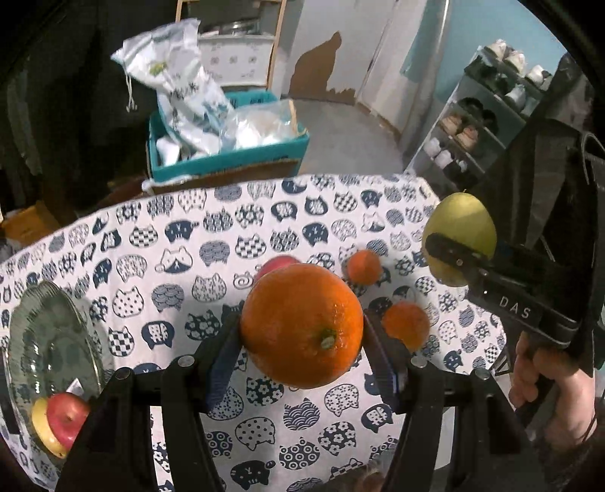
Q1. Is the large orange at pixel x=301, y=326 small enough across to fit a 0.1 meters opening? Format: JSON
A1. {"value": true}

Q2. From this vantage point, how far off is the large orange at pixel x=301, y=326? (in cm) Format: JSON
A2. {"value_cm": 9.0}

